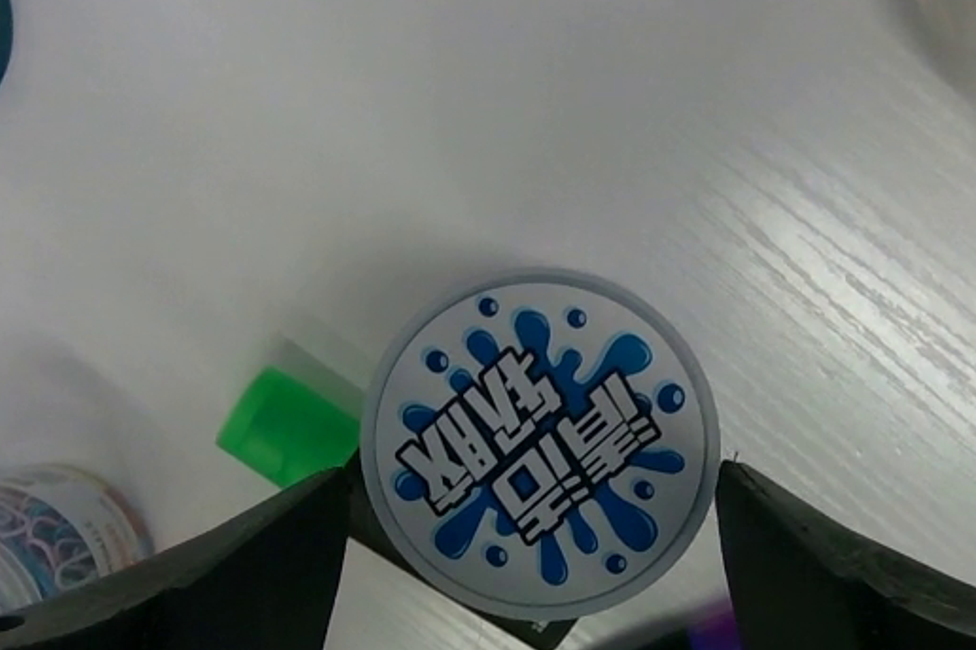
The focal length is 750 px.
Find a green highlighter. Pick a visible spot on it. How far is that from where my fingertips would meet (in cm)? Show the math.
Where the fingertips would meet: at (531, 481), depth ≈ 14.9 cm
Green highlighter: at (282, 427), depth ≈ 19.0 cm
Ahead = object depth - fingertip depth = 19.0 - 14.9 = 4.1 cm
Right of the fingertips ≈ -6.5 cm
Down from the fingertips ≈ -0.8 cm
Distance = sqrt(ahead^2 + right^2 + down^2) = sqrt(4.1^2 + (-6.5)^2 + (-0.8)^2) = 7.7 cm
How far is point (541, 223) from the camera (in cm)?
19.1
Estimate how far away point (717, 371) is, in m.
0.195
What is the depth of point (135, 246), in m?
0.196
